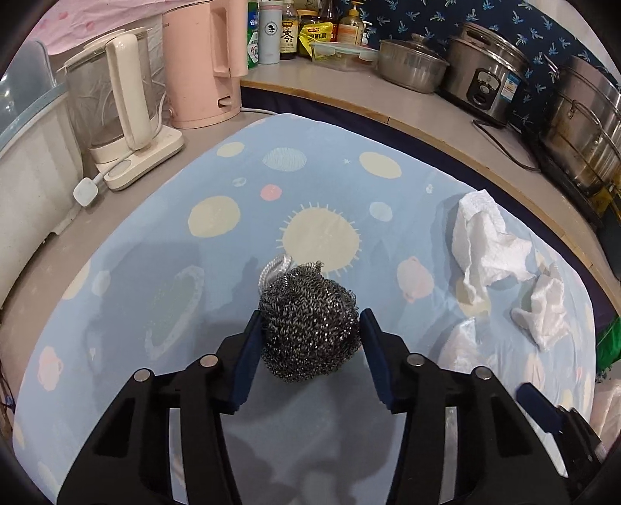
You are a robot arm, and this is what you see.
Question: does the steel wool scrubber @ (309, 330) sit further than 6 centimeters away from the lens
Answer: Yes.

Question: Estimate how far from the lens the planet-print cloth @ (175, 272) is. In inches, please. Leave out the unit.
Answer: 6.2

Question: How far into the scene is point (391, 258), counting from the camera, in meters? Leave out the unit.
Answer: 0.186

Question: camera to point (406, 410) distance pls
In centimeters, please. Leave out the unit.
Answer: 6.1

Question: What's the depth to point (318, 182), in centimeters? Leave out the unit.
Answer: 22.8

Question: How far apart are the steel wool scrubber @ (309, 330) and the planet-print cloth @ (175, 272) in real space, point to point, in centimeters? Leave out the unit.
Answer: 11.8

